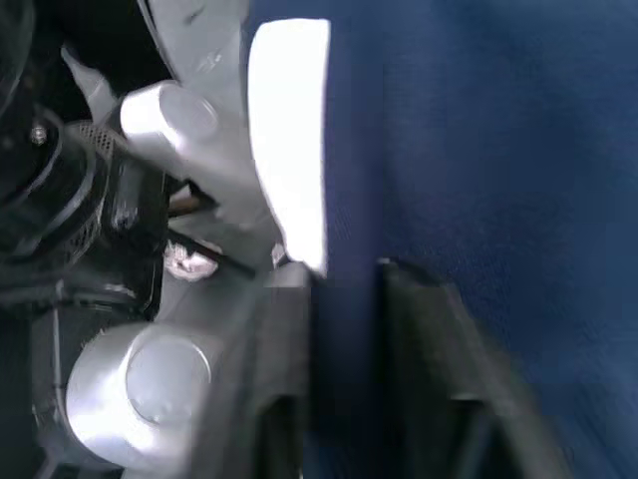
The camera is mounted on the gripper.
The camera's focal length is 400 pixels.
How far is the spot at 349,330 from me, looking through this camera? (in centimeters)
Approximately 7.9cm.
how far the spot at 349,330 from the spot at 267,161
(in centimeters)
Approximately 4.4cm.
Please tell me the depth of the spot at 337,296 as seen from the camera. (in centimeters)
Approximately 8.0cm.
The spot at 307,297: more than 9cm from the lens or not? Answer yes or no.
No.
Say the depth of the spot at 404,73. (in centimeters)
Approximately 11.0cm.
I'd like the distance from the camera to the spot at 496,220. (in centimeters)
Approximately 9.7cm.
What's the straight distance from the spot at 337,296 over to the spot at 496,220? (in centimeters)
Approximately 4.6cm.
